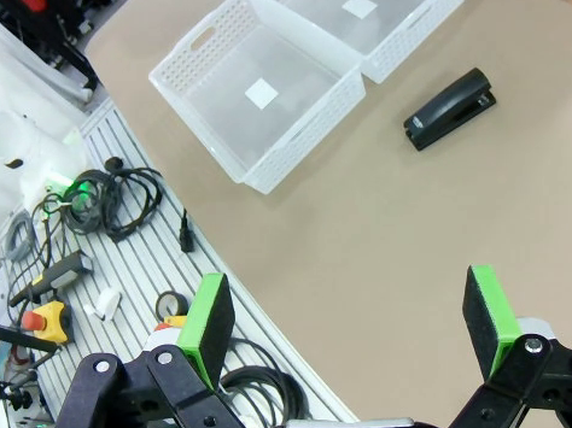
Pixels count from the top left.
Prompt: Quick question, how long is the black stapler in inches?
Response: Roughly 4.6 inches.

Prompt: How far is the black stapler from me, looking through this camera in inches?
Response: 19.4 inches or so.

